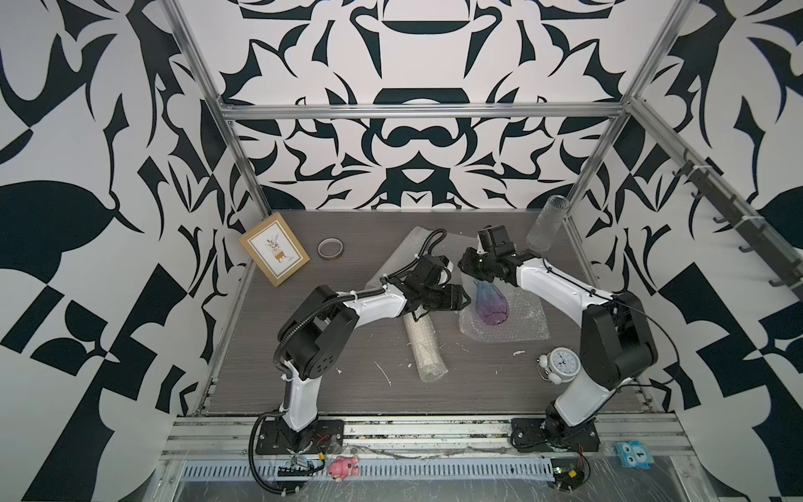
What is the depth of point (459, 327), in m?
0.880
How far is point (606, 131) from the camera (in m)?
1.001
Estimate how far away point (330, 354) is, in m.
0.502
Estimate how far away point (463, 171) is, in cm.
113.1
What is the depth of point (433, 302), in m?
0.799
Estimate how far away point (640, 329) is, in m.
0.487
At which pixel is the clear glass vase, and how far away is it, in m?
(542, 233), 1.090 m
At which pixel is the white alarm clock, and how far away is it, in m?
(561, 364), 0.826 m
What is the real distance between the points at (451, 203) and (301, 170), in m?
0.578
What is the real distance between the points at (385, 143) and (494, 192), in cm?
46.1
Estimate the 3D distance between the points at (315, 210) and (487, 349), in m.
0.821
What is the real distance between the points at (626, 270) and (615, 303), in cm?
55.3
